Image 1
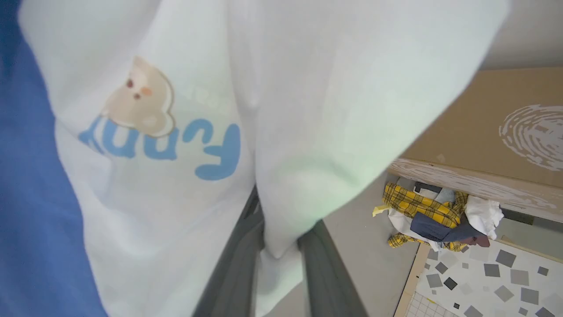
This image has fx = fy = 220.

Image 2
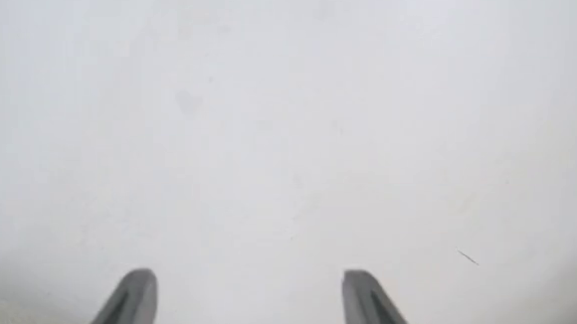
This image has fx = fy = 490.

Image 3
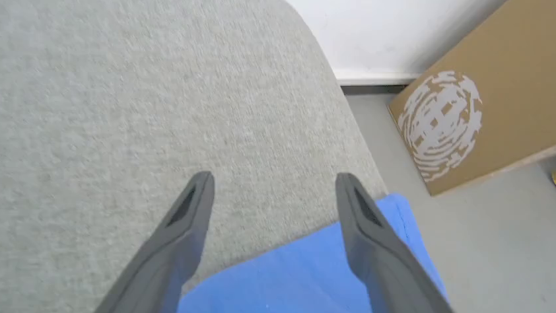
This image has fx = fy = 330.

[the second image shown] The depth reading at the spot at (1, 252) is 18 inches.
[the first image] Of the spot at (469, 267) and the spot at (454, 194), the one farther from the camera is the spot at (469, 267).
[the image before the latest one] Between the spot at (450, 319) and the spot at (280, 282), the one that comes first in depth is the spot at (280, 282).
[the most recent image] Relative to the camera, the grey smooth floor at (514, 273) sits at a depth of 27 inches.
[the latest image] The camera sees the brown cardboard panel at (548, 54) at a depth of 19 inches.
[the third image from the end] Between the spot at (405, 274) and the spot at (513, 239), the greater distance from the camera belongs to the spot at (405, 274).
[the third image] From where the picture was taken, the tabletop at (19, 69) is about 6 inches away.
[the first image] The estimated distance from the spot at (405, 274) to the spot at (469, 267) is 15 inches.
